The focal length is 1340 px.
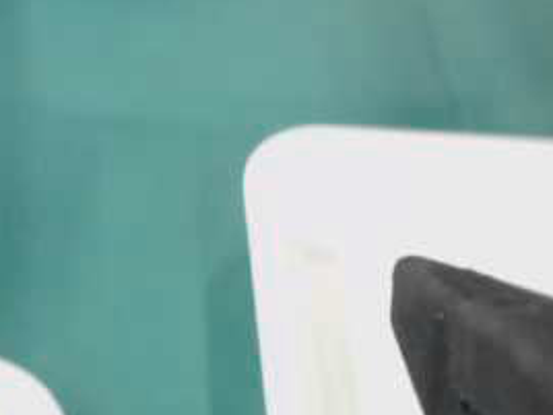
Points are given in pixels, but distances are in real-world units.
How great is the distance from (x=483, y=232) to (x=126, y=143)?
0.146m

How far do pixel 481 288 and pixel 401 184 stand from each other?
1.215 ft

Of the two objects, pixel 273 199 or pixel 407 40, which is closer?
pixel 273 199

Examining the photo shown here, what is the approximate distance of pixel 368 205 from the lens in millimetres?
505

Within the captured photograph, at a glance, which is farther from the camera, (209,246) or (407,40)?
(407,40)

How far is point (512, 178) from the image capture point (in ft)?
1.663

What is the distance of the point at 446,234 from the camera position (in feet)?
1.678

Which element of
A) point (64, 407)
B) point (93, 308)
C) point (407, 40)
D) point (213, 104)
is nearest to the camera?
point (64, 407)

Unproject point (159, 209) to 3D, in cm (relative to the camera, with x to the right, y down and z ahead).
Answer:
(-4.5, 0.1, 51.4)

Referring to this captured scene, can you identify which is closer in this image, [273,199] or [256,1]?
[273,199]

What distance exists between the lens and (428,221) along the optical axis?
510 millimetres

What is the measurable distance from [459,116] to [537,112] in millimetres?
36

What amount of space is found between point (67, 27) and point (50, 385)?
0.215m

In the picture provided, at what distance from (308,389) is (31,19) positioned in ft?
0.833

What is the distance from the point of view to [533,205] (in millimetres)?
511

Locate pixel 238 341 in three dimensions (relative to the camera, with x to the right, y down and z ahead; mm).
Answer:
(-13, 47, 466)

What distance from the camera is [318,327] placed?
47.7 centimetres

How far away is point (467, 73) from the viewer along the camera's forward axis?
616 millimetres

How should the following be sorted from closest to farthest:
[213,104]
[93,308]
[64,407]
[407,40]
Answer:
1. [64,407]
2. [93,308]
3. [213,104]
4. [407,40]

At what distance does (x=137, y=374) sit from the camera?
0.448 m

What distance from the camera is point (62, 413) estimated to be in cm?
43.0

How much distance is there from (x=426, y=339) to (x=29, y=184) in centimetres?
38.7

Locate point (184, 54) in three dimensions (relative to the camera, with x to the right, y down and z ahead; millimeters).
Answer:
(-41, -68, 597)
